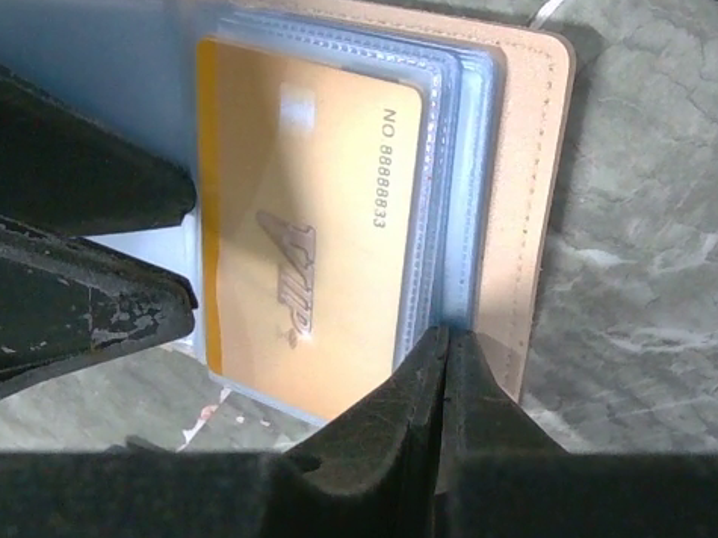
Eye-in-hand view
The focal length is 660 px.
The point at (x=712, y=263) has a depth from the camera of 119 mm.
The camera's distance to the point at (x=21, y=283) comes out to 123 mm.
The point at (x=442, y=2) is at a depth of 126 mm.
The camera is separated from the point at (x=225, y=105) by 149 mm.
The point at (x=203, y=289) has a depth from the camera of 174 mm.
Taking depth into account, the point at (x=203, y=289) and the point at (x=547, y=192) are 92 mm apart.
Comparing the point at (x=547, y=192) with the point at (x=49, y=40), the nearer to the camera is the point at (x=547, y=192).
